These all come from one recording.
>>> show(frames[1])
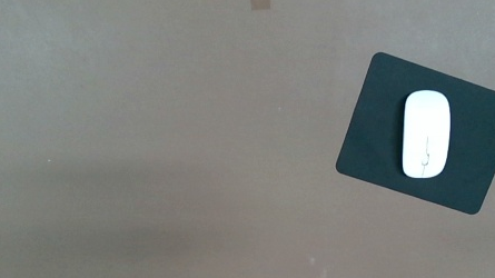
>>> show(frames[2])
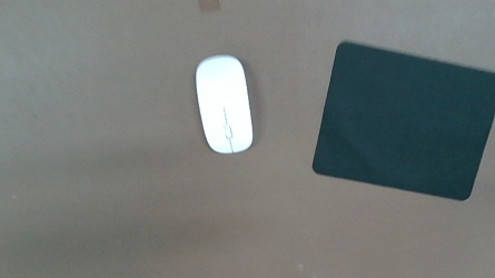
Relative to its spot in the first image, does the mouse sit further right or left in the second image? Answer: Left.
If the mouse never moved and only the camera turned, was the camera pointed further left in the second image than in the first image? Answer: No.
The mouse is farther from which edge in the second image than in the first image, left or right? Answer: Right.
